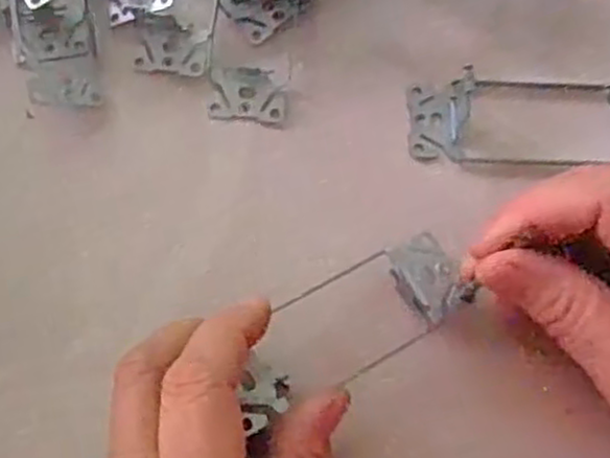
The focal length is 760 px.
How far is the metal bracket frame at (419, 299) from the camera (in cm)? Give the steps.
Edge pixels: (241, 409), (460, 261)
Physical size ≈ 10.1 cm
Size in pixels = √((460 - 241)² + (409 - 261)²) = 264 px
Depth = focal length × physical size / size in pixels = 760 × 10.1 / 264 = 29.1 cm
